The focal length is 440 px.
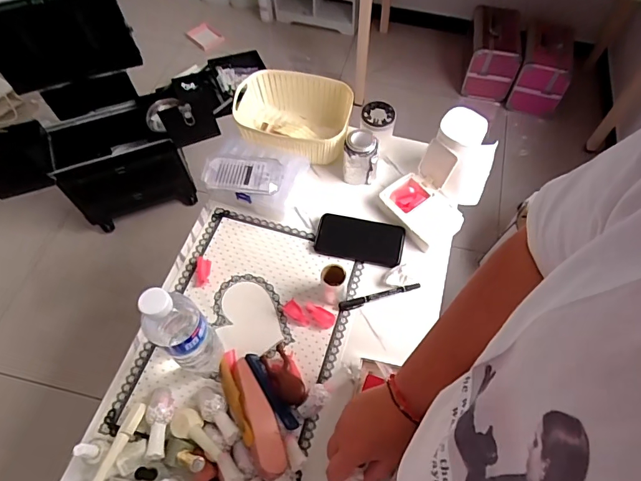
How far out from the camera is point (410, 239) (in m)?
0.754

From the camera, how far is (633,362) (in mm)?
187

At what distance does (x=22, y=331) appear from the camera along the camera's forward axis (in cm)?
149.7

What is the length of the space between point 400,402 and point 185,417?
0.303 meters

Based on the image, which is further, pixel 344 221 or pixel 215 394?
pixel 344 221

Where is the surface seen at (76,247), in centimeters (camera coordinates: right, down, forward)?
(-83.7, 2.5, 159.2)

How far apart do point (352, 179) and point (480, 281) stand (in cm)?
41.8

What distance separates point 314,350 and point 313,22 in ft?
6.397

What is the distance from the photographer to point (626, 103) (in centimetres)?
155.1

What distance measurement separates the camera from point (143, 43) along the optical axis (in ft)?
7.222

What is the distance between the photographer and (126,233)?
1.655 metres

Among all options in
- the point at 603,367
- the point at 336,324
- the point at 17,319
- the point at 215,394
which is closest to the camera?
the point at 603,367

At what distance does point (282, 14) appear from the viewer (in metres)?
2.170

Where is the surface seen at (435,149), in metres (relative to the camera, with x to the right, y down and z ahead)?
(0.202, -0.161, 0.755)

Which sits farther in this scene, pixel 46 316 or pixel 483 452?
pixel 46 316

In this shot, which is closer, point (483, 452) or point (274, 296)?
point (483, 452)

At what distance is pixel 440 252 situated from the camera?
73.1cm

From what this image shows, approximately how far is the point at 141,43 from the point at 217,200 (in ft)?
5.850

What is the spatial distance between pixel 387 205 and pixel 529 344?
520 mm

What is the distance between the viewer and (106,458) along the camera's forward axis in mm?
578

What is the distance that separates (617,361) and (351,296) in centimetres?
52.5

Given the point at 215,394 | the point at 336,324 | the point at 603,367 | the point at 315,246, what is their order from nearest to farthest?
the point at 603,367 → the point at 215,394 → the point at 336,324 → the point at 315,246

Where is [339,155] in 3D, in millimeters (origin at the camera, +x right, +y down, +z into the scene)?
(37, -160, 823)
